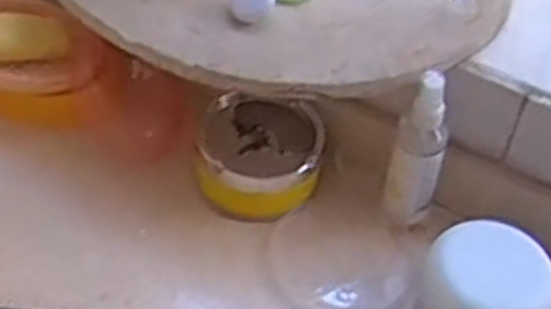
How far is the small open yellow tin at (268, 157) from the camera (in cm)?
74.2
